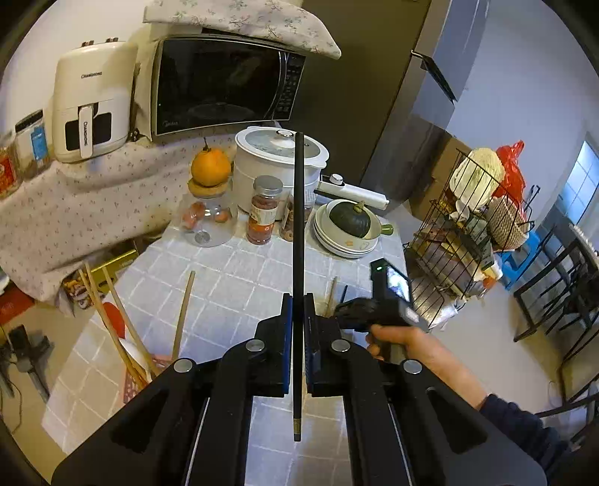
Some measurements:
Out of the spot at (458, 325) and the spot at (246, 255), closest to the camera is the spot at (246, 255).
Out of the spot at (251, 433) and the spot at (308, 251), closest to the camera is the spot at (251, 433).
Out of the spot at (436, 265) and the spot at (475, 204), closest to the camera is the spot at (475, 204).
